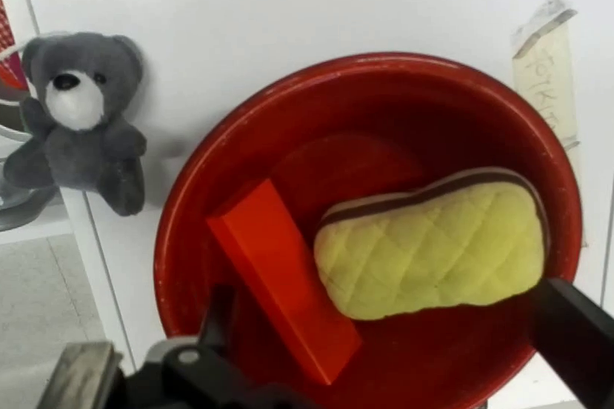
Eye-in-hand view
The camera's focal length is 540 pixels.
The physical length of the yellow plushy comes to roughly 3.3 inches.
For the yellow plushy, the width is 1.8 inches.
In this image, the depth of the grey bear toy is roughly 7.3 inches.
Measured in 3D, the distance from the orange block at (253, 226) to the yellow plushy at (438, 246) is 2.8 inches.
